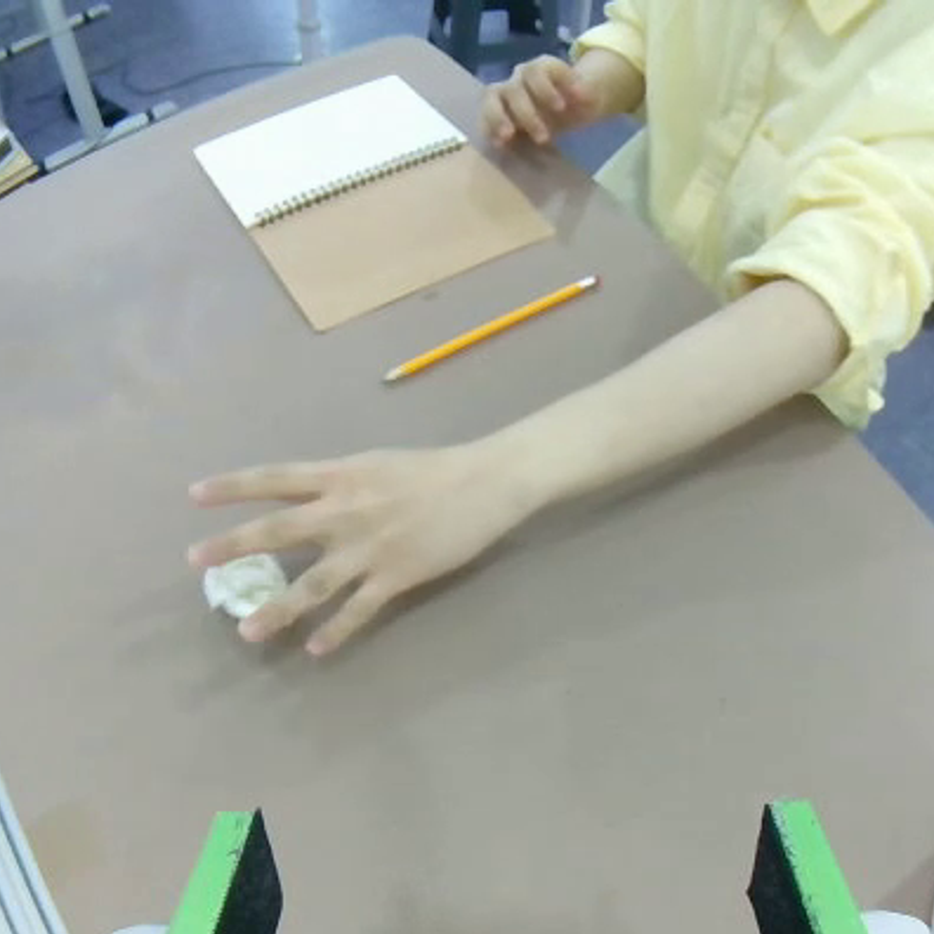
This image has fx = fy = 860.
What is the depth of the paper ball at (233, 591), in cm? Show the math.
Physical size ≈ 5.0 cm
Edges: (205, 600), (286, 575)
Apparent size = √((286 − 205)² + (600 − 575)²) = 85 px
Depth = focal length × physical size / apparent size = 860 × 5.0 / 85 = 50.6 cm
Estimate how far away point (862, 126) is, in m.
0.482
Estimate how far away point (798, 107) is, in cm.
54.0
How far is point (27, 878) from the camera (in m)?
0.535
